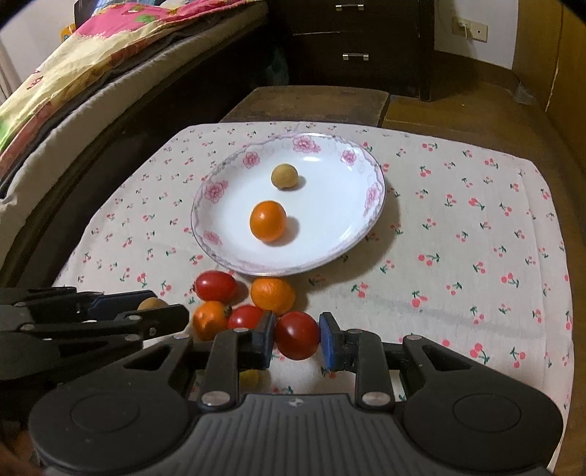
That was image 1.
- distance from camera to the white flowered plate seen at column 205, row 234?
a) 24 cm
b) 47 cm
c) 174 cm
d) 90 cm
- a
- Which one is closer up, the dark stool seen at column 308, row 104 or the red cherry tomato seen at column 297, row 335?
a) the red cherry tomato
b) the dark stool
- a
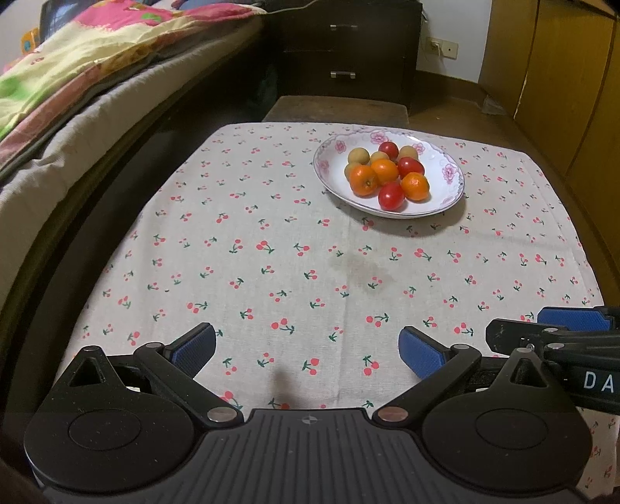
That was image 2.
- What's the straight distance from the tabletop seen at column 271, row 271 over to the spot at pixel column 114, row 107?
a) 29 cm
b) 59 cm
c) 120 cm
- a
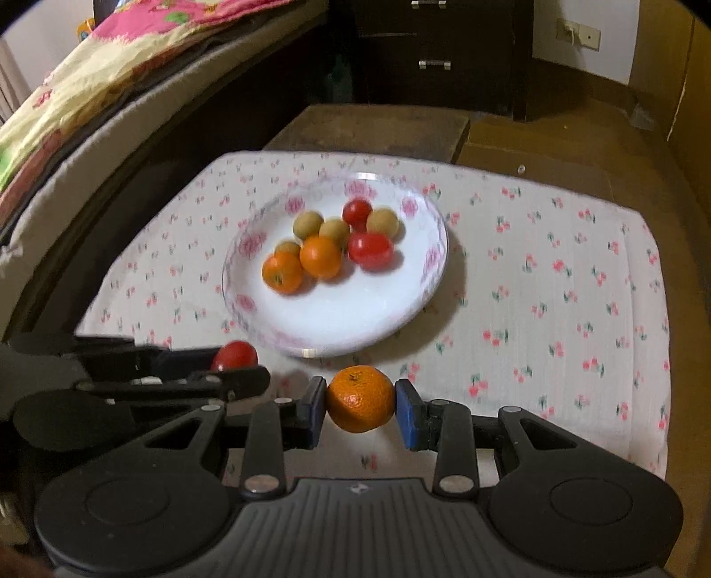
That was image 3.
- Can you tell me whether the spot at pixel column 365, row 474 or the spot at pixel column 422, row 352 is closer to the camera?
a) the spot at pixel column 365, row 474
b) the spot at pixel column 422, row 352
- a
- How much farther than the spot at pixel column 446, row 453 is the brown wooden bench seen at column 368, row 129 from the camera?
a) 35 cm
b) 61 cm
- a
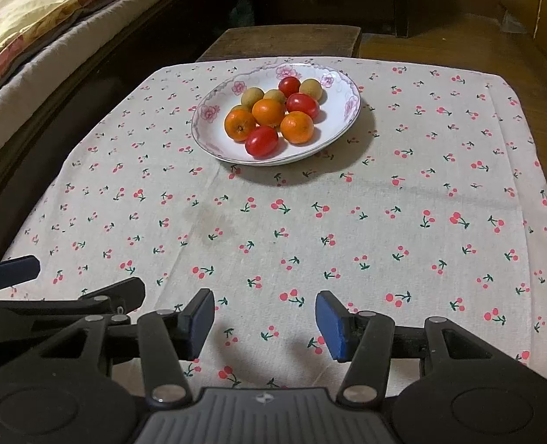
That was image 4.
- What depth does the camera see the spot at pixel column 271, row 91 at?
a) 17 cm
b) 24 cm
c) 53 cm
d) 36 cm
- d
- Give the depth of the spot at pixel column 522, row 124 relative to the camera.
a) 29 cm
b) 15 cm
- a
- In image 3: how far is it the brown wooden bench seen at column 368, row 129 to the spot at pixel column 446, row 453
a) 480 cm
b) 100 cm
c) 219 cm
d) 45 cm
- d
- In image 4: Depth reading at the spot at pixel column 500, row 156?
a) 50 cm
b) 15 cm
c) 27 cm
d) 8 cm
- c
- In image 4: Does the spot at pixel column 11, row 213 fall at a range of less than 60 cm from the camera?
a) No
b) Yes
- b
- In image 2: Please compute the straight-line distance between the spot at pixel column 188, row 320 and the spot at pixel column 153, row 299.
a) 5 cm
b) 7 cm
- a
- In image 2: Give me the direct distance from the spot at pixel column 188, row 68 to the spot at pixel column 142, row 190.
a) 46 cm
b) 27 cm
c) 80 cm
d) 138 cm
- b
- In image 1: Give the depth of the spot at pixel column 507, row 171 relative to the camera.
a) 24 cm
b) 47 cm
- a
